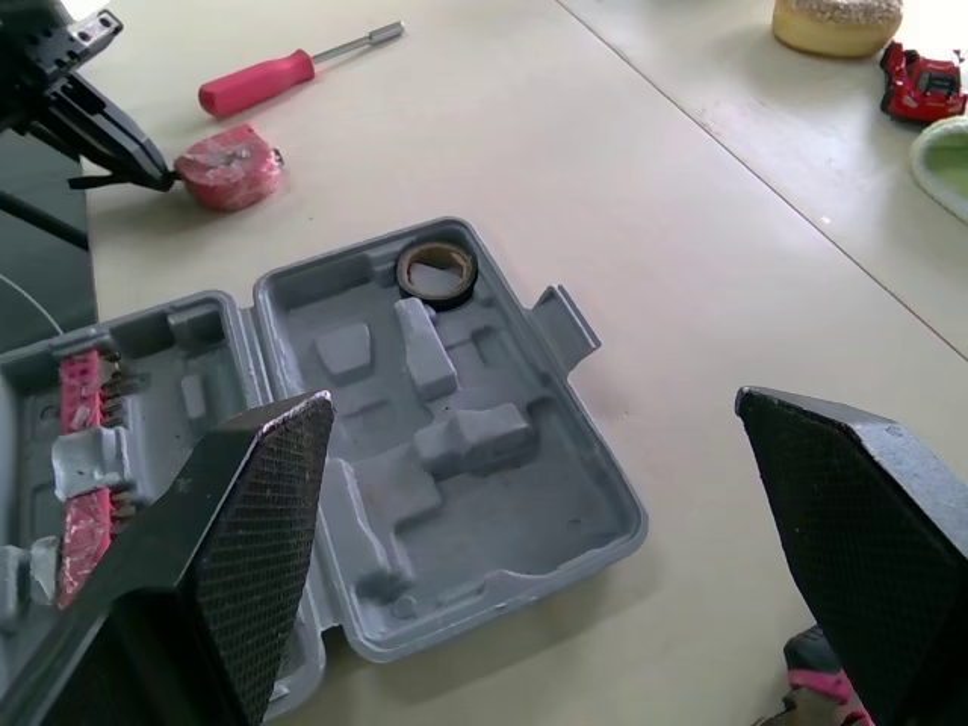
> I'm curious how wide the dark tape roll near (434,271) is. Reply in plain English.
It's about 4.1 cm across.
